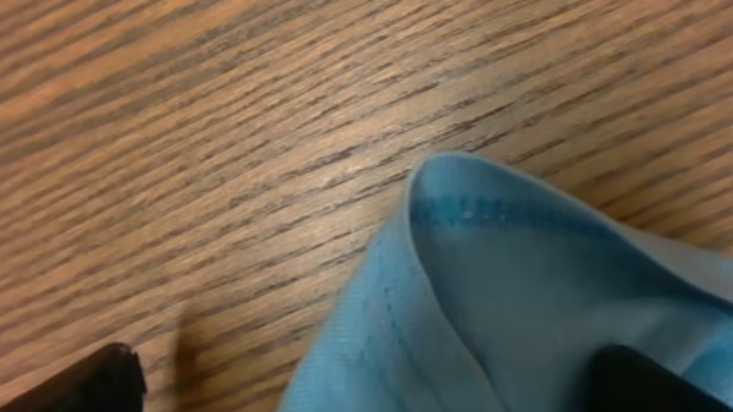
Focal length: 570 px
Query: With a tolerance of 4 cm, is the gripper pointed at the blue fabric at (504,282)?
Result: Yes.
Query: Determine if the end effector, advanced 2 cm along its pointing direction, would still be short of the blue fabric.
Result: No.
